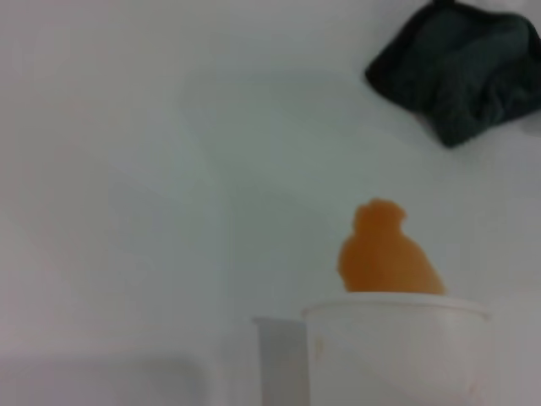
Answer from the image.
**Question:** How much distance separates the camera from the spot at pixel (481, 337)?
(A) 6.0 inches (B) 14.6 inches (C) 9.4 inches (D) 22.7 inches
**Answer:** C

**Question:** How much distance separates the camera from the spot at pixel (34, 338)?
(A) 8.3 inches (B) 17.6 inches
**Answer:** A

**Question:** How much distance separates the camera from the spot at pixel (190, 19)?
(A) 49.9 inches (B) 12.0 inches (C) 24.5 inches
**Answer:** B

